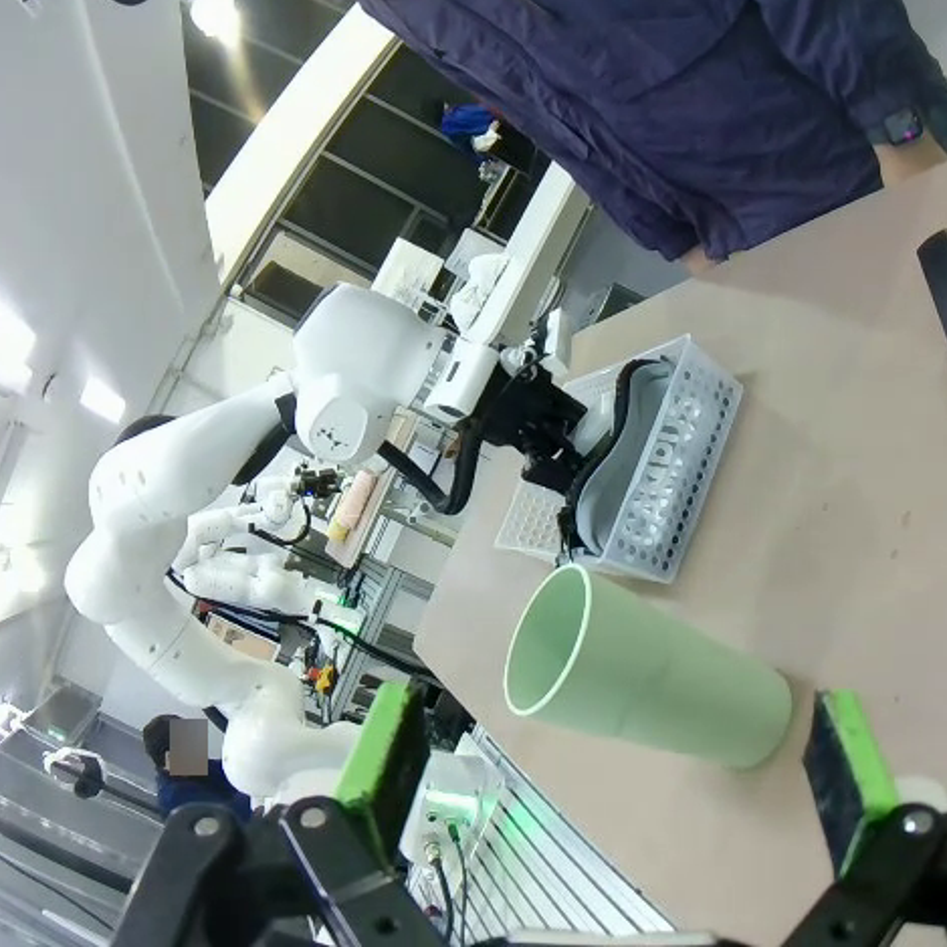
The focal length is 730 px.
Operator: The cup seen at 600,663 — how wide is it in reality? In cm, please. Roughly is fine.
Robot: 7 cm
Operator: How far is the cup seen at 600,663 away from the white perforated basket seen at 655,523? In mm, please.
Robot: 256 mm
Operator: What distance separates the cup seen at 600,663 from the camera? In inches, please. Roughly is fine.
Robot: 14 in
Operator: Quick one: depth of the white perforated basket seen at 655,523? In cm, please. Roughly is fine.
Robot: 60 cm
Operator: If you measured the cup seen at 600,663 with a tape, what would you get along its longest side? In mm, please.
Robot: 173 mm
